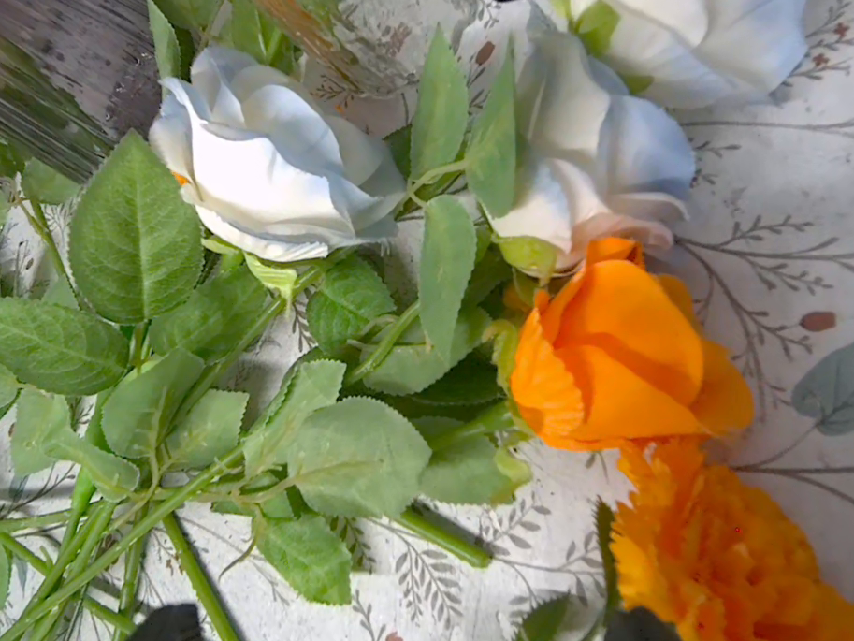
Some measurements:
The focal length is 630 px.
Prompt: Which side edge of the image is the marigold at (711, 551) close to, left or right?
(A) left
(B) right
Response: B

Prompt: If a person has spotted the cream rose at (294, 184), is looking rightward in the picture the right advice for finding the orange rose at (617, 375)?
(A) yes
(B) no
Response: A

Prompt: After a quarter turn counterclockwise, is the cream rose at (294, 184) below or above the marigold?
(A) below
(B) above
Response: A

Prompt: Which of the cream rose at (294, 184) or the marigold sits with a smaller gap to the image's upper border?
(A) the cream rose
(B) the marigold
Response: A

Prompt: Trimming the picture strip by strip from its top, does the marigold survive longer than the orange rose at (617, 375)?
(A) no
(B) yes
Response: B

